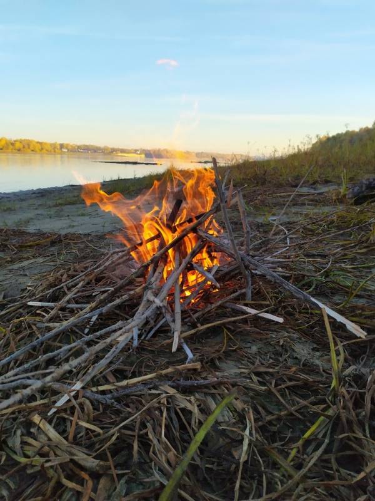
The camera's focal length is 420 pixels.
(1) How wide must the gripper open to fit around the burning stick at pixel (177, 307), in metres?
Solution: 0.012 metres
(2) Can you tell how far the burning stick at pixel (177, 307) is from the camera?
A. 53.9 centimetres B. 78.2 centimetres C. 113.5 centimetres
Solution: B
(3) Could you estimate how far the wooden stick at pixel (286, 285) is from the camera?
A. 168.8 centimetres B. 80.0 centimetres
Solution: B
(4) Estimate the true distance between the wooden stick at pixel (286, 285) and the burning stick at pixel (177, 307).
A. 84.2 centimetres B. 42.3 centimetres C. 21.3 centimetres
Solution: C
